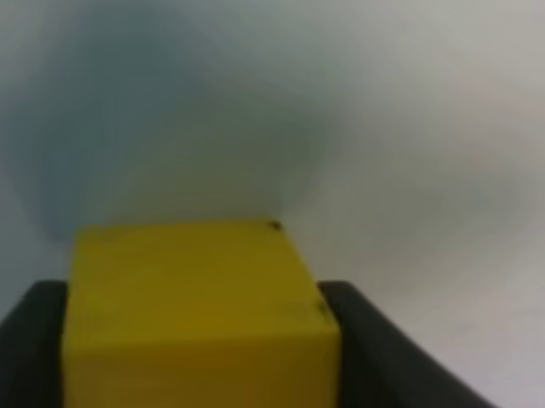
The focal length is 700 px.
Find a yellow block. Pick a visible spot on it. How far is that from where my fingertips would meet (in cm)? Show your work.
Where the fingertips would meet: pixel (201, 306), depth ≈ 12.4 cm
Yellow block: pixel (203, 315), depth ≈ 10.6 cm
Forward = object depth - fingertip depth = 10.6 - 12.4 = -1.8 cm
Right of the fingertips ≈ 0.0 cm
Down from the fingertips ≈ -0.3 cm
Straight-line distance = √(forward² + right² + down²) = √((-1.8)² + 0.0² + (-0.3)²) = 1.8 cm
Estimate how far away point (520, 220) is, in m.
0.153
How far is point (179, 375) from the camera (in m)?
0.102
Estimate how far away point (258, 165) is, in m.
0.143
